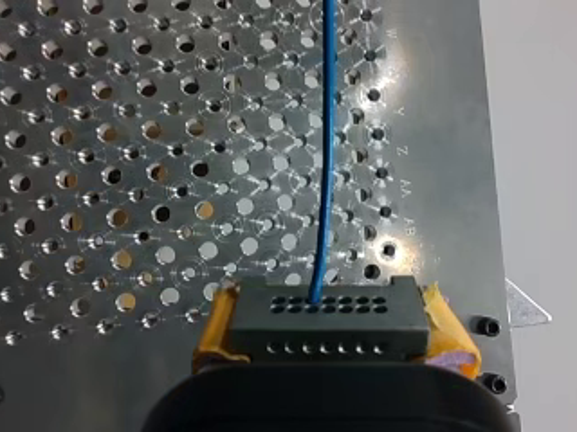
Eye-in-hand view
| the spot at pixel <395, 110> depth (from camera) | 277 mm |
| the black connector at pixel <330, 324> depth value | 108 mm |
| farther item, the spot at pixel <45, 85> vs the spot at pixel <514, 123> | the spot at pixel <514, 123> |
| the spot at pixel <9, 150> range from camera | 256 mm |
